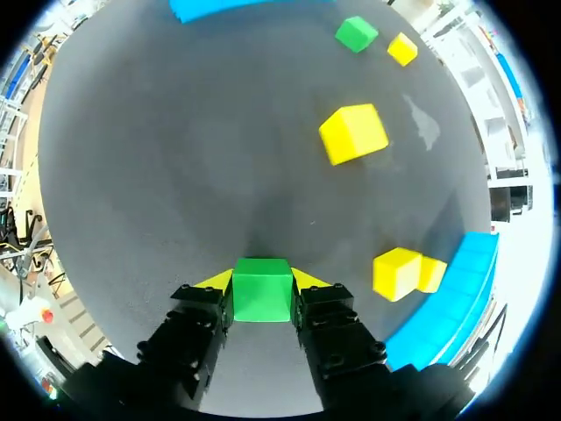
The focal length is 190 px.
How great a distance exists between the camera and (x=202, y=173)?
4.43 inches

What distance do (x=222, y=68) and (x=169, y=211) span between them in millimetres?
113

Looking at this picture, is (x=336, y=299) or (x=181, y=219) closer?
(x=336, y=299)

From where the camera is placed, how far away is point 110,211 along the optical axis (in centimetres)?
10.5

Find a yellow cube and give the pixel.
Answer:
(402, 48)

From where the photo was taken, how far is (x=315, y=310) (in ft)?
0.215

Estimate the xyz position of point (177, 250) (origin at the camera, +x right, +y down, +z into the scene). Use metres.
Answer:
(-0.062, 0.031, 0.112)

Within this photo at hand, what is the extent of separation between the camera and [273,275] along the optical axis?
8.5 centimetres

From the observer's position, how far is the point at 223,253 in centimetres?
11.5

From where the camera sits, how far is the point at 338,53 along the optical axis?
0.120 m

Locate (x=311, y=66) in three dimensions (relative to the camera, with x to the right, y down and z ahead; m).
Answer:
(0.034, -0.113, 0.118)

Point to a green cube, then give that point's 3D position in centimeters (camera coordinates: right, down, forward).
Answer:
(262,292), at (-0.3, 4.3, 8.4)

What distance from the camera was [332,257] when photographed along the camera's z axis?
12.2cm

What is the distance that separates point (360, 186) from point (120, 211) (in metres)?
0.179

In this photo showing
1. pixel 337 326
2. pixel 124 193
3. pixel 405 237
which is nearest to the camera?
pixel 337 326

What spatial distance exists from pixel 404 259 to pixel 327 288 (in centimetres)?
8.1

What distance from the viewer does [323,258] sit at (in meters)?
0.121

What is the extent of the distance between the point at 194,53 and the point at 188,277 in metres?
0.179
